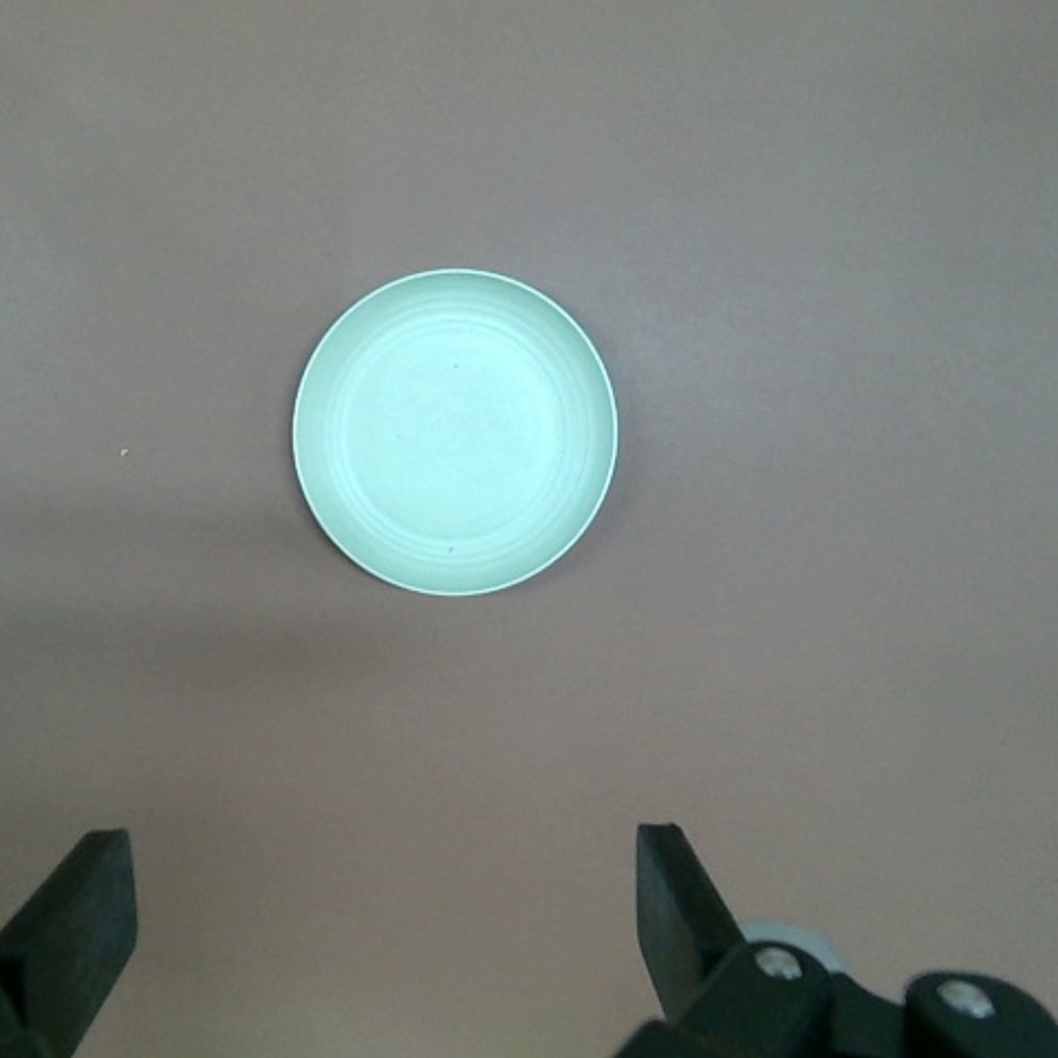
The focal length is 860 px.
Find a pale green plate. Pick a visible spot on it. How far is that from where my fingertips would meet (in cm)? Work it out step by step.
Where the fingertips would meet: pixel (385, 843), depth ≈ 16.4 cm
Pale green plate: pixel (452, 408), depth ≈ 61.0 cm
Ahead = object depth − fingertip depth = 61.0 − 16.4 = 44.6 cm
Right of the fingertips ≈ 1.9 cm
Down from the fingertips ≈ -14.8 cm
Straight-line distance = √(ahead² + right² + down²) = √(44.6² + 1.9² + (-14.8)²) = 47.0 cm
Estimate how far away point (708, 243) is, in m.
0.597
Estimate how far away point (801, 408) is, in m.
0.614
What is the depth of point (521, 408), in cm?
61.0
